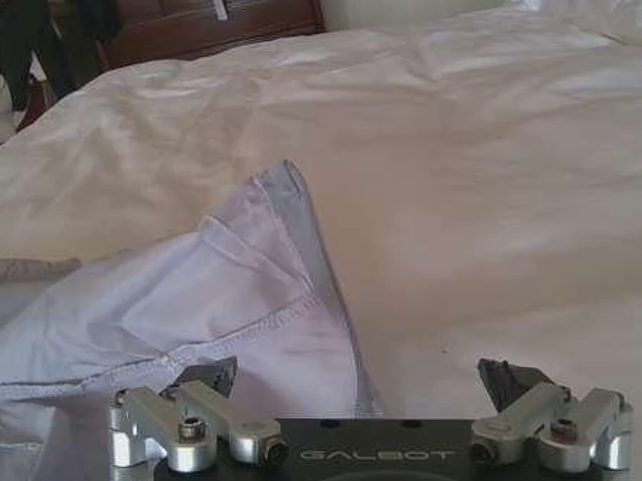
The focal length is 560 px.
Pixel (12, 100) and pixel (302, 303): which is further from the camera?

pixel (12, 100)

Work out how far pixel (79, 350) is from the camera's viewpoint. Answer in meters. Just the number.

0.287

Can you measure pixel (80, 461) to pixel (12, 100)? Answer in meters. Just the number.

2.909

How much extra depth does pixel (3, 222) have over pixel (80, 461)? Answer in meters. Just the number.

0.329

